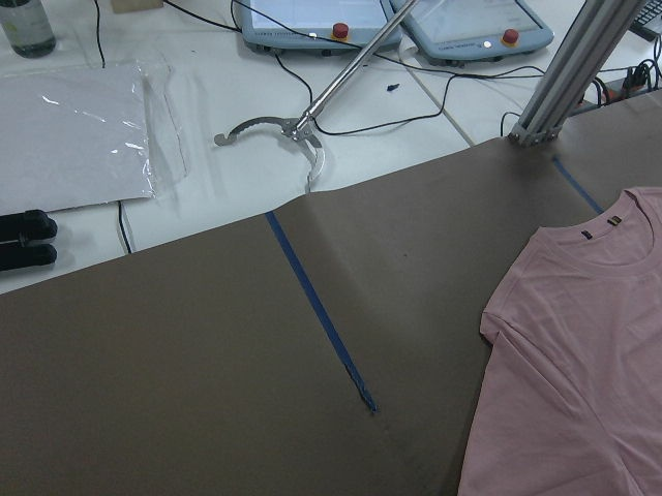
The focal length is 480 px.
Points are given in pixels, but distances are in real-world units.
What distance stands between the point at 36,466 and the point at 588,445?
486 millimetres

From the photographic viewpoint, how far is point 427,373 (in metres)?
0.474

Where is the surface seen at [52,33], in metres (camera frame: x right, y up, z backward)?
(-0.481, 0.375, -0.825)

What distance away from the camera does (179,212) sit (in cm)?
67.2

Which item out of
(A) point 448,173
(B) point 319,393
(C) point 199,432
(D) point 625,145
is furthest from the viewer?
(D) point 625,145

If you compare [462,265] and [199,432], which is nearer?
[199,432]

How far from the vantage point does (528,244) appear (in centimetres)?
57.8

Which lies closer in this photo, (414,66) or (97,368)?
(97,368)

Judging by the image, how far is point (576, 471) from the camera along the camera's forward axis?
0.437 m

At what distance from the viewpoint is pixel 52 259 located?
592mm

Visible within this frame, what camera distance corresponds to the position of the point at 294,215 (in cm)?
55.9

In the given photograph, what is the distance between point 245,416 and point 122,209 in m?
0.375

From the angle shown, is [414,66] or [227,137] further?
[414,66]

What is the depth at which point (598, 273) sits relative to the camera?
56.5cm

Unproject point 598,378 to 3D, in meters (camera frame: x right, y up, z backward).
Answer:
(0.273, -0.131, -0.491)

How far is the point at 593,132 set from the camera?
2.320 feet

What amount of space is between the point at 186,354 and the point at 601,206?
0.542m

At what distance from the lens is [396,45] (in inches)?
36.41

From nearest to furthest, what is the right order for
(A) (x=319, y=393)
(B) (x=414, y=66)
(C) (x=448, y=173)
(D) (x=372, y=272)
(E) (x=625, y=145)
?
(A) (x=319, y=393), (D) (x=372, y=272), (C) (x=448, y=173), (E) (x=625, y=145), (B) (x=414, y=66)

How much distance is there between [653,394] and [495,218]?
0.816 feet

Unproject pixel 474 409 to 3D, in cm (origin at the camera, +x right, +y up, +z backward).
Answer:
(13.6, -15.2, -46.0)

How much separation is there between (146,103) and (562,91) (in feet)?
2.024

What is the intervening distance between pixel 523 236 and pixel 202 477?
1.444 ft
